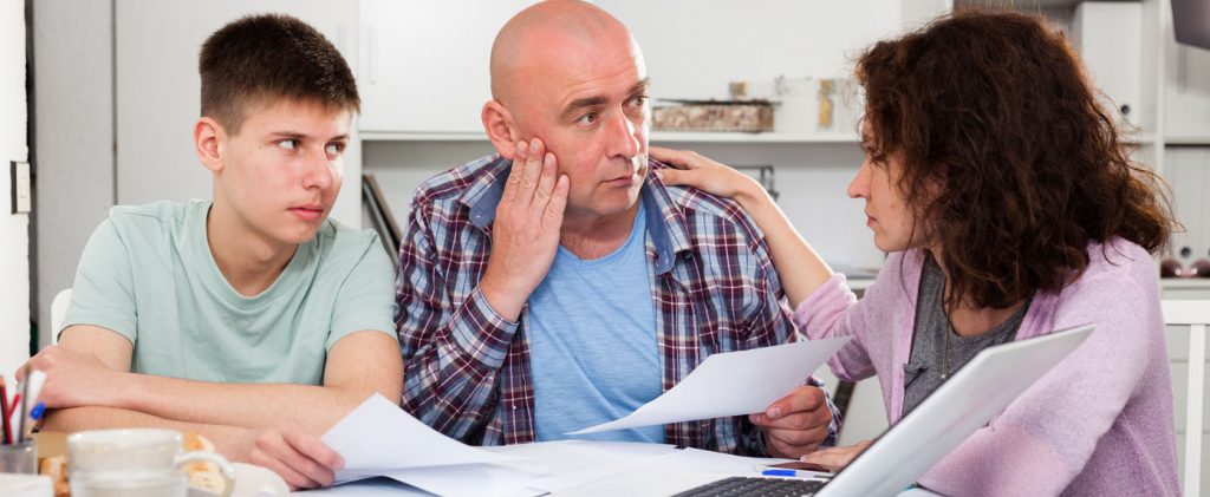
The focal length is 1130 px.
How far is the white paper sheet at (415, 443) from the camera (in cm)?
102.8
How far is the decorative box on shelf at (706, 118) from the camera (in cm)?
323.6
